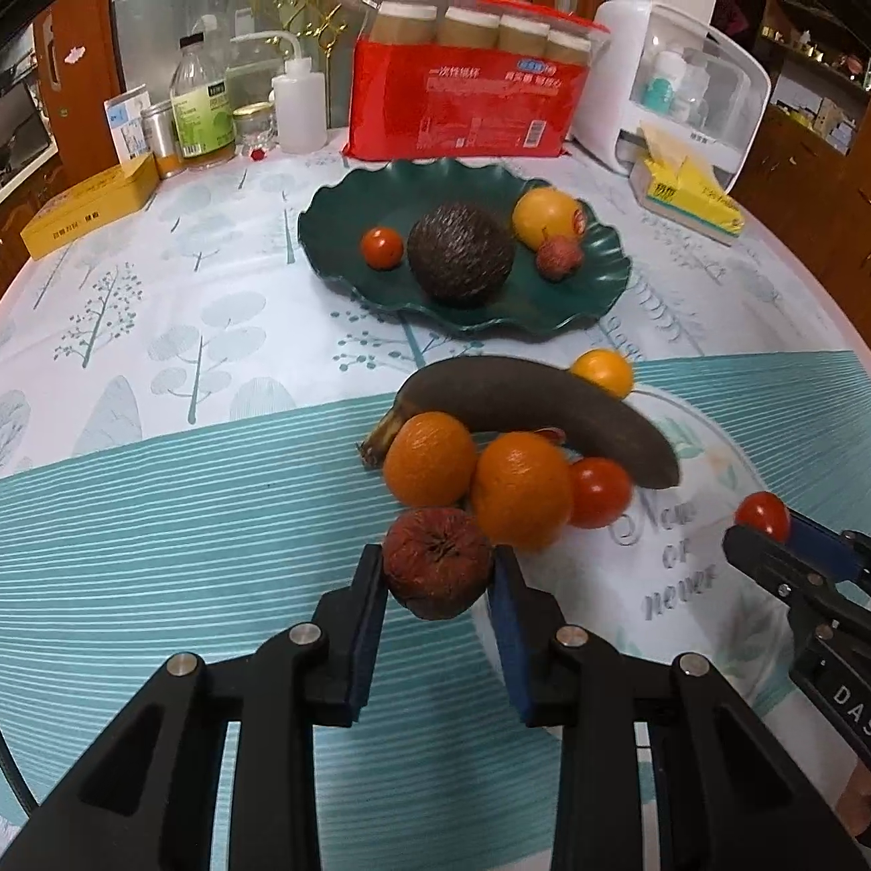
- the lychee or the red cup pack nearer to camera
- The lychee
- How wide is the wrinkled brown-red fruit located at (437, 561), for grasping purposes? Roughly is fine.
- ~30 millimetres
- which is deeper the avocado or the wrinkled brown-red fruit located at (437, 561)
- The avocado
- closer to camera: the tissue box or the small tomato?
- The small tomato
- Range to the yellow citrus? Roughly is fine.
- ~246 millimetres
